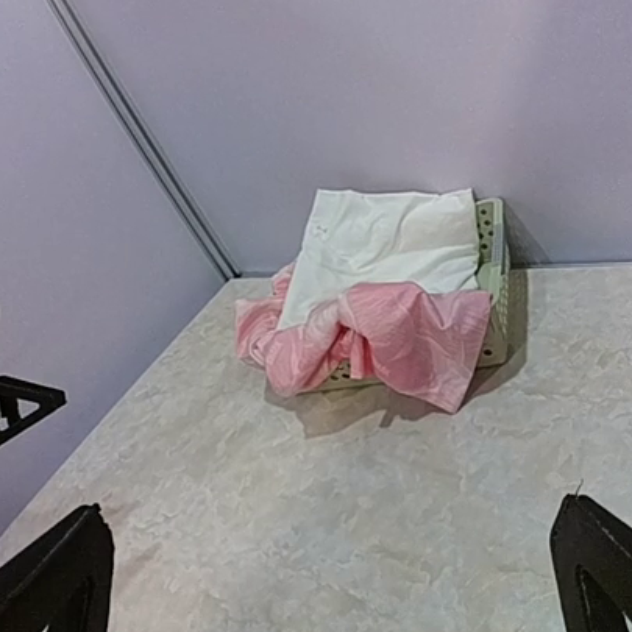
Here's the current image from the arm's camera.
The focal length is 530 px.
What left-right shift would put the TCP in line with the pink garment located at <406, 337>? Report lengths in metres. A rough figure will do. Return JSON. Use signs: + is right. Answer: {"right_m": 0.07}
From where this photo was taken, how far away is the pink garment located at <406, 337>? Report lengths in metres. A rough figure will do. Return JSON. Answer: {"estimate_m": 0.48}
